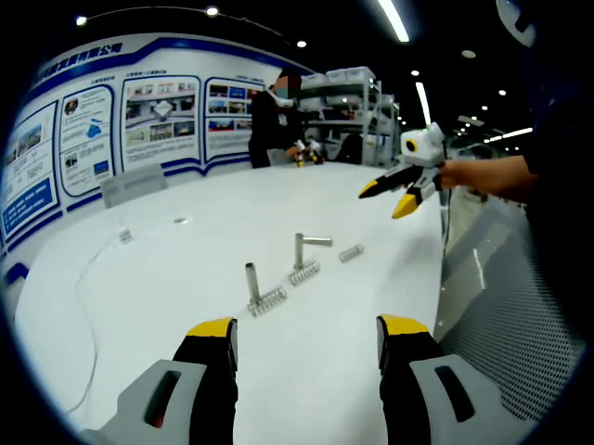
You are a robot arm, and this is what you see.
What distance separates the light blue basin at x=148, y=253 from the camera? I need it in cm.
No light blue basin in view
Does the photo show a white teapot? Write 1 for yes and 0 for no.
0
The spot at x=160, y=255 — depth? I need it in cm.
Approx. 31.3 centimeters
